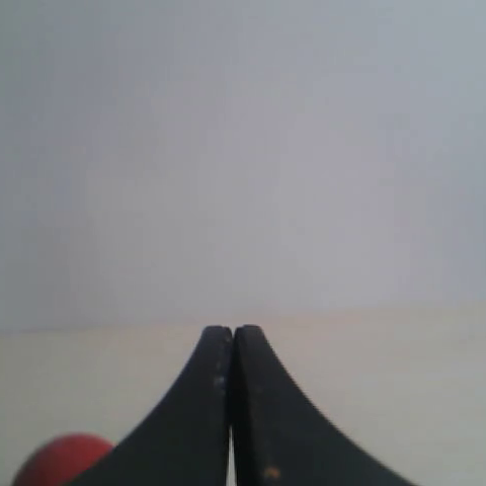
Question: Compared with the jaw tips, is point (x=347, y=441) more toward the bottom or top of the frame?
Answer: Bottom.

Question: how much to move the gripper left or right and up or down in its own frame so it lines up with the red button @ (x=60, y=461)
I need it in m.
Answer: Left 0.119 m; down 0.212 m.

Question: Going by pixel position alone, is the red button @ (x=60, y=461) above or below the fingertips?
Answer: Below.

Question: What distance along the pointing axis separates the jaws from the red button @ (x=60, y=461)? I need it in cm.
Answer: 17.9 cm.

